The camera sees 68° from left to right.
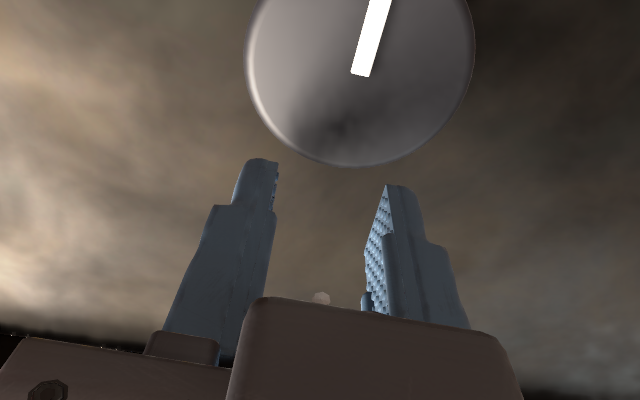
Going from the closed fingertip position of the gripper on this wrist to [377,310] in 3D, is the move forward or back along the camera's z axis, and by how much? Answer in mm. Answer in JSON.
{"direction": "back", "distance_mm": 27}

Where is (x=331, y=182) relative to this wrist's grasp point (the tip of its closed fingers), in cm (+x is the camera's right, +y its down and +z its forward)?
(0.4, -1.0, 4.4)

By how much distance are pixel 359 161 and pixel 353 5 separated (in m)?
0.052

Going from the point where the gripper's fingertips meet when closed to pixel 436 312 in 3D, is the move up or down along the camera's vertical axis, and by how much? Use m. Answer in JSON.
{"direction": "down", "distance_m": 0.022}

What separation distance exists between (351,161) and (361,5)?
0.052m

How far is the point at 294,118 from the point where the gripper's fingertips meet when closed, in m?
0.031

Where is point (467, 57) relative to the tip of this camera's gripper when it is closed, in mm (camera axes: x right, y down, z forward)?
(45, -47, -9)

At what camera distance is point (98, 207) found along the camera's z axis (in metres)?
0.207

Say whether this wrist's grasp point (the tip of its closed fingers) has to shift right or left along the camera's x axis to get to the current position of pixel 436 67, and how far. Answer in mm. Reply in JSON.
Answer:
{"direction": "right", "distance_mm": 35}

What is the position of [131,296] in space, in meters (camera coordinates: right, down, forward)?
(-0.093, 0.047, 0.235)

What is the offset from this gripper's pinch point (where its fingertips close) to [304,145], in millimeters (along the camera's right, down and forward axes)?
(-7, -21, 6)

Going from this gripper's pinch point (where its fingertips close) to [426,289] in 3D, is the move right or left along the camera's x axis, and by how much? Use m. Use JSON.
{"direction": "right", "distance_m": 0.023}

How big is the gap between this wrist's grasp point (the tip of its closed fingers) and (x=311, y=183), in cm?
4.6

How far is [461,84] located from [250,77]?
68 millimetres

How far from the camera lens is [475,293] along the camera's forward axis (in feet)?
0.784

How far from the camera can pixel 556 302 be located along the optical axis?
0.244 m

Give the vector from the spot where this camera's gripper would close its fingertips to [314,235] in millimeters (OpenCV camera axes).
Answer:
(-4, 13, 59)

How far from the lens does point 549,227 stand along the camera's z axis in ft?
0.715

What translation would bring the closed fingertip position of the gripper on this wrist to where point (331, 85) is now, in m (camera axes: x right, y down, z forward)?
(0.002, -0.039, -0.005)

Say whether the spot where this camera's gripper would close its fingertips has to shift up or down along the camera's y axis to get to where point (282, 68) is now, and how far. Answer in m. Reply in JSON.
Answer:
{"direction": "up", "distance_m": 0.044}
